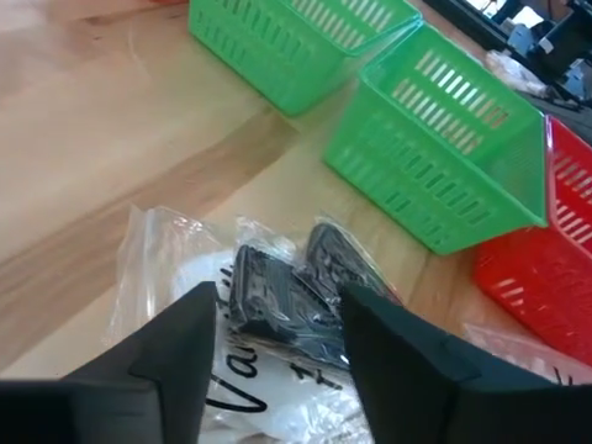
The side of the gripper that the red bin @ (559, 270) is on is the right.
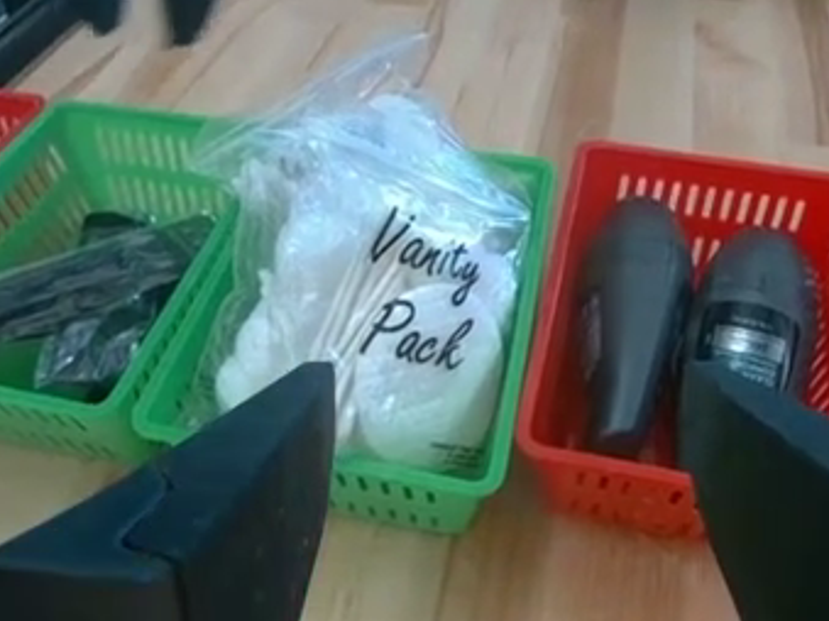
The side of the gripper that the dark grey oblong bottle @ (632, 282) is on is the right.
